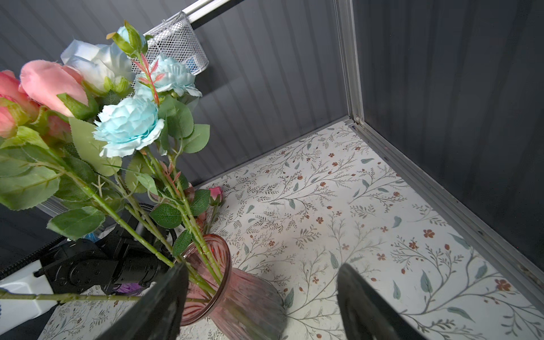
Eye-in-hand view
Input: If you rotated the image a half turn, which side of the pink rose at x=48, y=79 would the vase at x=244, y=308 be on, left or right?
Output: Left.
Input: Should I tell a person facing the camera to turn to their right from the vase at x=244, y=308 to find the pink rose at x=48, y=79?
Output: Yes.
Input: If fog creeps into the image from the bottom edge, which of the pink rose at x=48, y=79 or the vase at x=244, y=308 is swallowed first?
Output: The vase.
